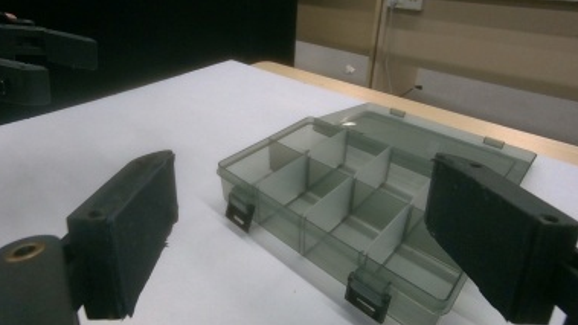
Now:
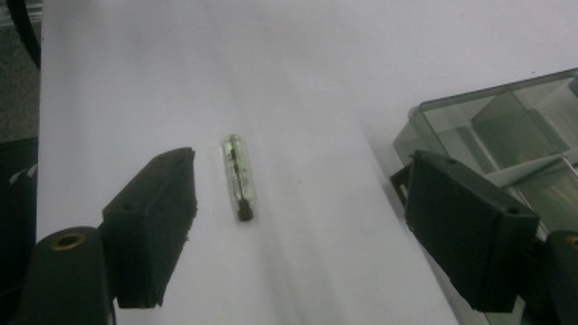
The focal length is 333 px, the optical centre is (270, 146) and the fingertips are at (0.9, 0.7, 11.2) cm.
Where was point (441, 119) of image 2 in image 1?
[245, 171]
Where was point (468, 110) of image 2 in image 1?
[259, 160]
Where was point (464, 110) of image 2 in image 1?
[256, 161]
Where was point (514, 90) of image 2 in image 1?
[278, 140]
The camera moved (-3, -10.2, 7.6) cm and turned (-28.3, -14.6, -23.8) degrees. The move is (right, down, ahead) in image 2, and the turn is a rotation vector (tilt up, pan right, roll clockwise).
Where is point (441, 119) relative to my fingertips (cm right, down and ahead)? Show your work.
In image 1: (245, 171)
Lens distortion: small
Without the rotation = (245, 171) rotated by (28.3, 14.6, 23.8) degrees = (360, 6)
Parallax in y = 6 − 119 = -113 px
Pixels from centre = 6 − 146 = -140 px
Depth = (focal length × move down − pixels from centre × move ahead) ÷ parallax = (333 × (-10.2) − (-140) × 7.6) ÷ (-113) = (-3396.6 − (-1064)) ÷ (-113) = -2332.6 ÷ (-113) = 20.6 cm
Right of the camera = (x − centre x) × depth ÷ focal length = (441 − 270) × 20.6 ÷ 333 = 10.6 cm
Down from the camera = (y − centre y) × depth ÷ focal length = (119 − 146) × 20.6 ÷ 333 = -1.7 cm
Offset = (right, down, depth) − fingertips = (10.6, -1.7, 20.6) − (0.9, 0.7, 11.2) = (9.7, -2.4, 9.4) cm
If I closed now, would that point be between the fingertips? no
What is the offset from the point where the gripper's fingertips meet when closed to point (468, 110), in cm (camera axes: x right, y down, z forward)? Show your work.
In image 1: (259, 160)
Lens distortion: small
Without the rotation = (259, 160) rotated by (28.3, 14.6, 23.8) degrees = (380, 0)
Parallax in y = 0 − 110 = -110 px
Pixels from centre = 0 − 146 = -146 px
Depth = (focal length × move down − pixels from centre × move ahead) ÷ parallax = (333 × (-10.2) − (-146) × 7.6) ÷ (-110) = (-3396.6 − (-1109.6)) ÷ (-110) = -2287 ÷ (-110) = 20.8 cm
Right of the camera = (x − centre x) × depth ÷ focal length = (468 − 270) × 20.8 ÷ 333 = 12.4 cm
Down from the camera = (y − centre y) × depth ÷ focal length = (110 − 146) × 20.8 ÷ 333 = -2.2 cm
Offset = (right, down, depth) − fingertips = (12.4, -2.2, 20.8) − (0.9, 0.7, 11.2) = (11.5, -2.9, 9.6) cm
If I closed now, would that point be between the fingertips? no
